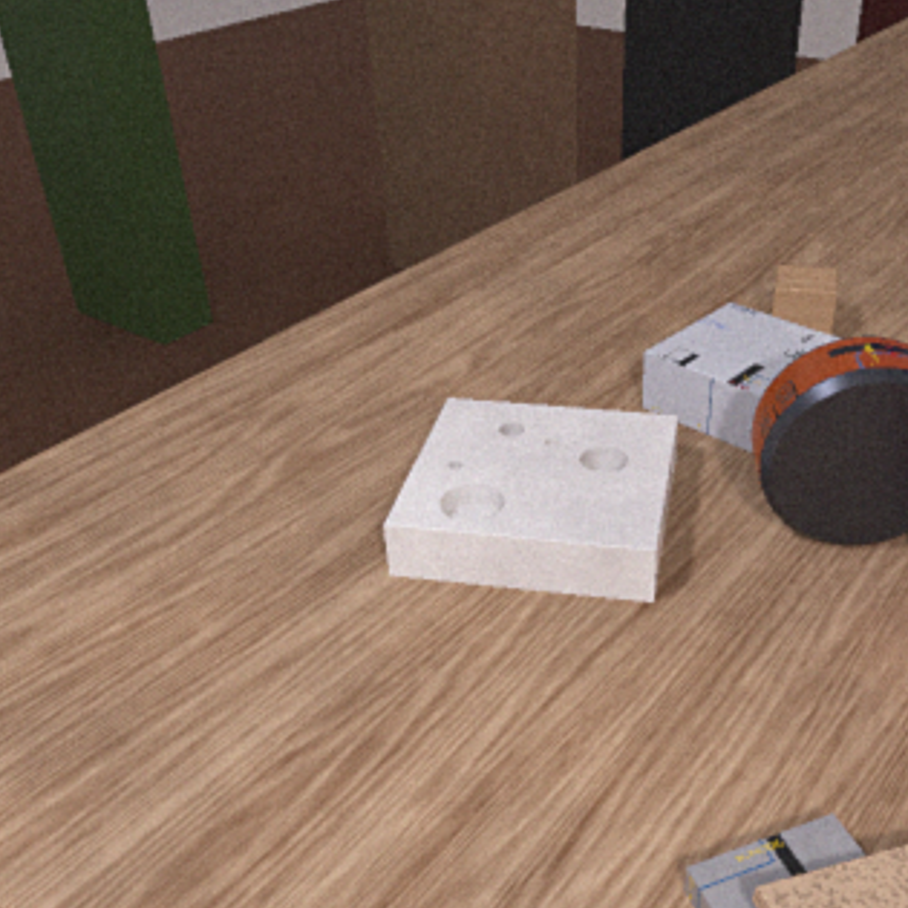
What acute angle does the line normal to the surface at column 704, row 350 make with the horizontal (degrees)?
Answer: 90°
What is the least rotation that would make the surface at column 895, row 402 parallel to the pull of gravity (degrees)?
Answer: 0°
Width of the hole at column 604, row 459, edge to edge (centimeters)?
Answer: 2 cm
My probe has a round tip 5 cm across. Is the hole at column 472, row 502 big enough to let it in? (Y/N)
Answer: N
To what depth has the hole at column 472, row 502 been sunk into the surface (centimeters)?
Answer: 1 cm
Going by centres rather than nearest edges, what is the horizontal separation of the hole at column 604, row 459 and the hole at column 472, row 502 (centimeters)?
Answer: 6 cm
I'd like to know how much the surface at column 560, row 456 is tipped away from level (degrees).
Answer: 2°
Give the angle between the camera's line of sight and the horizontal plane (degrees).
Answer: 32°
